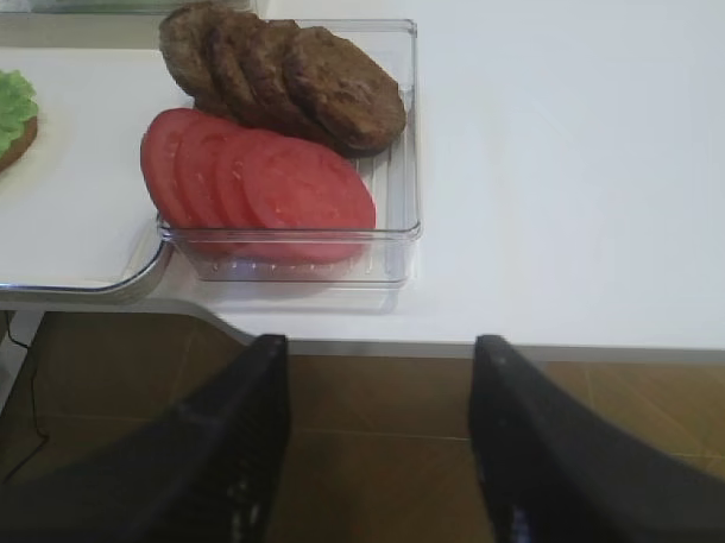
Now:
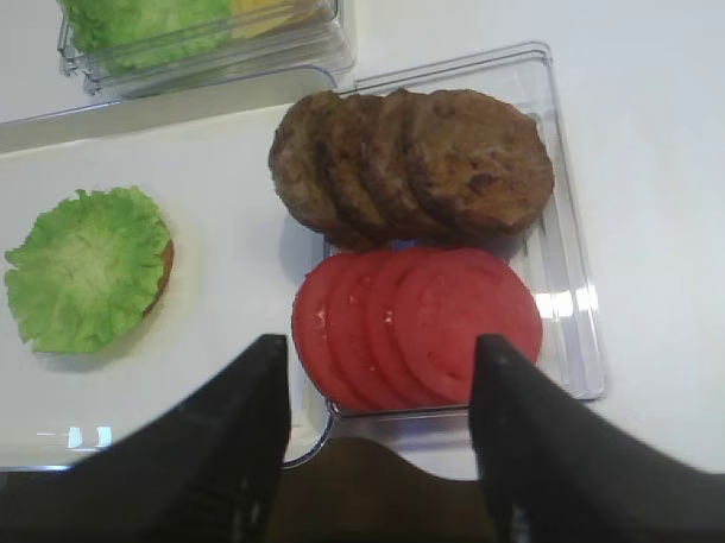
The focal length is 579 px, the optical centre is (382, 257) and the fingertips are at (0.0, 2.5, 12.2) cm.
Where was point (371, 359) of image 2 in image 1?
[212, 193]
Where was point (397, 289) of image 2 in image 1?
[251, 149]
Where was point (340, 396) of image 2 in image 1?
[173, 210]
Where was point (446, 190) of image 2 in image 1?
[313, 82]
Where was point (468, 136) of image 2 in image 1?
[341, 66]
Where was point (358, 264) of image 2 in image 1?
[218, 124]
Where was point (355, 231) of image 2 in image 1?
[224, 103]
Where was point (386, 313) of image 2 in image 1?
[237, 163]
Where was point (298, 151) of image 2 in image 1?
[190, 24]
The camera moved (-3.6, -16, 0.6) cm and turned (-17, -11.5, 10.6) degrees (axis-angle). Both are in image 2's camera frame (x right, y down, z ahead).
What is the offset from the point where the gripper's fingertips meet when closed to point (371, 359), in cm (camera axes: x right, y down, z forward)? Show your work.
In image 1: (212, 193)
Lens distortion: small
Corrected for the turn = (212, 193) rotated by (17, 11.5, -10.6) degrees = (300, 39)
Disparity in y = 39 - 359 = -320 px
Pixels from centre = 39 - 257 = -218 px
Depth = (focal length * move down - pixels from centre * move ahead) / disparity = (579 * (-16) - (-218) * 0.6) / (-320) = (-9264 - (-130.8)) / (-320) = -9133.2 / (-320) = 28.5 cm
Right of the camera = (x - centre x) * depth / focal length = (371 - 382) * 28.5 / 579 = -0.5 cm
Down from the camera = (y - centre y) * depth / focal length = (359 - 257) * 28.5 / 579 = 5.0 cm
Offset = (right, down, depth) - fingertips = (-0.5, 5.0, 28.5) - (0.0, 2.5, 12.2) = (-0.5, 2.5, 16.3) cm
Between the fingers? no
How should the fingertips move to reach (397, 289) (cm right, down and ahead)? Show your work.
In image 1: (251, 149)
Lens distortion: small
Corrected for the turn = (251, 149) rotated by (17, 11.5, -10.6) degrees = (327, -20)
Disparity in y = -20 - 289 = -309 px
Pixels from centre = -20 - 257 = -277 px
Depth = (focal length * move down - pixels from centre * move ahead) / disparity = (579 * (-16) - (-277) * 0.6) / (-309) = (-9264 - (-166.2)) / (-309) = -9097.8 / (-309) = 29.4 cm
Right of the camera = (x - centre x) * depth / focal length = (397 - 382) * 29.4 / 579 = 0.8 cm
Down from the camera = (y - centre y) * depth / focal length = (289 - 257) * 29.4 / 579 = 1.6 cm
Offset = (right, down, depth) - fingertips = (0.8, 1.6, 29.4) - (0.0, 2.5, 12.2) = (0.8, -0.9, 17.2) cm
Between the fingers? no
